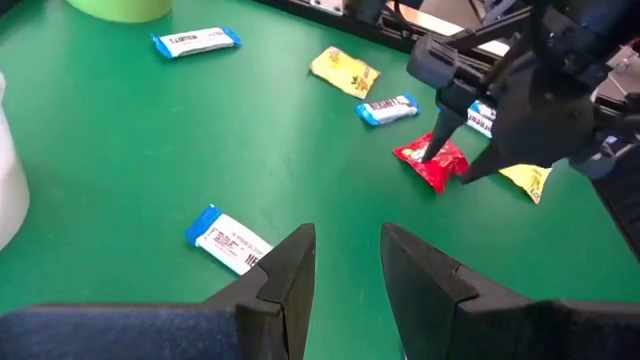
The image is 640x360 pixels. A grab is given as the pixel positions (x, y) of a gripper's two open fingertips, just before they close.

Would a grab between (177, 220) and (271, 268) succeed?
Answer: Yes

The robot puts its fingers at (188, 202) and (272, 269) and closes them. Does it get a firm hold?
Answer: Yes

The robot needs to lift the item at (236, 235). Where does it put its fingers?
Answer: [[200, 270], [246, 217]]

